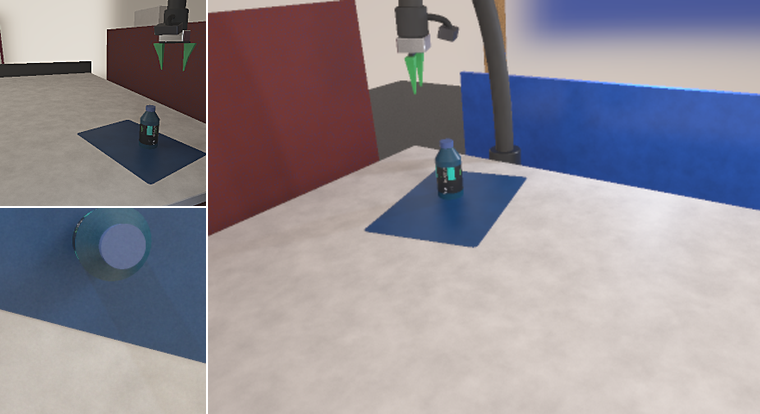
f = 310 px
the bottle at (113,243) depth from viewpoint:
21.0 cm.
lens-to-point at (21,330) distance:
35.4 cm.
depth to the point at (205,306):
37.5 cm.
camera range to the point at (55,400):
38.4 cm.
the point at (8,334) observed depth:
35.3 cm.
true distance the bottle at (113,243) to the point at (8,334):
20.0 cm.
